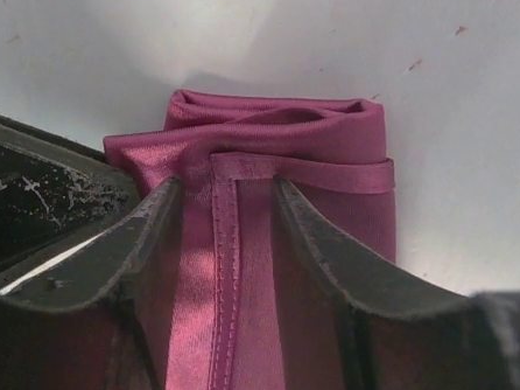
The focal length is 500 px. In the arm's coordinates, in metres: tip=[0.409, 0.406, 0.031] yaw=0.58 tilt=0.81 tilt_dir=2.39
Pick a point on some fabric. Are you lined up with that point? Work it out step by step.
Fabric: pixel (234, 141)
Spot straight below the gripper: (226, 187)
Offset right in the image ≈ 0.003 m
Offset up in the image ≈ 0.014 m
Image right, in the arm's axes = (cos(yaw), sin(yaw)) = (cos(0.58), sin(0.58)) = (0.836, 0.548)
Image up, in the arm's axes = (-sin(yaw), cos(yaw)) = (-0.548, 0.836)
Move = offset right * image right + offset up * image up = 0.003 * (0.836, 0.548) + 0.014 * (-0.548, 0.836) = (-0.005, 0.013) m
Target = tip + move = (0.409, 0.406) + (-0.005, 0.013) = (0.404, 0.419) m
Length of the move = sqrt((-0.005)^2 + 0.013^2) = 0.014 m
Lined up (within 0.02 m)? 0.014 < 0.02, so yes
